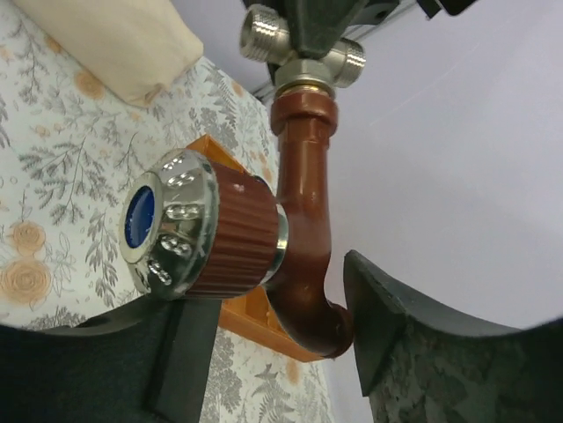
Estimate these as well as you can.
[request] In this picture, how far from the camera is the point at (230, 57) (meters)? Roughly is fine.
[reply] 0.80 m or so.
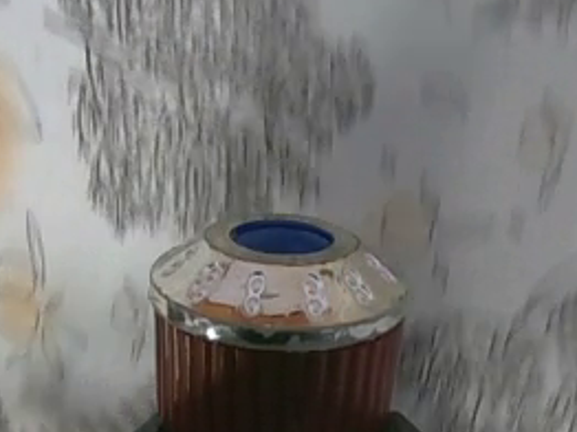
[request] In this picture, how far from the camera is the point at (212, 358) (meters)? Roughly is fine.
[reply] 0.12 m or so.
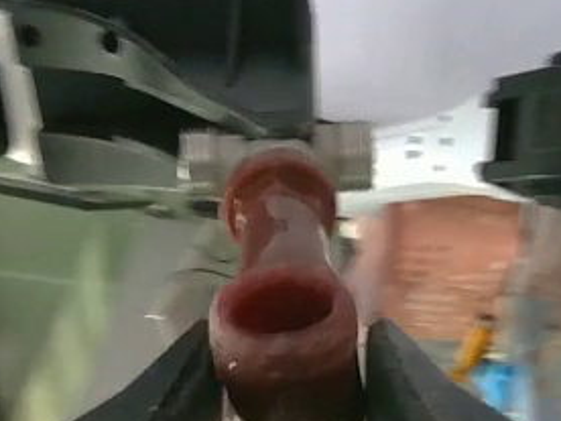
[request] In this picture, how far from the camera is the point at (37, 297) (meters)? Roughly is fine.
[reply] 3.37 m or so.
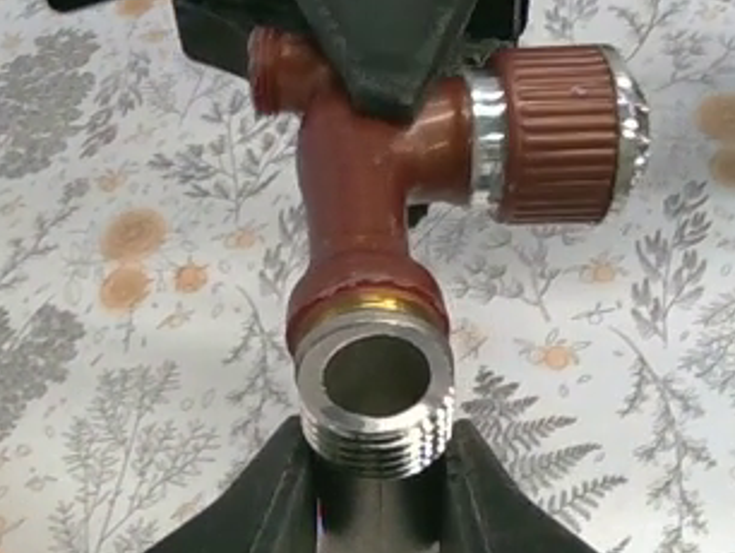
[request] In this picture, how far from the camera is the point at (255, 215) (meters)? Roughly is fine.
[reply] 0.55 m or so.
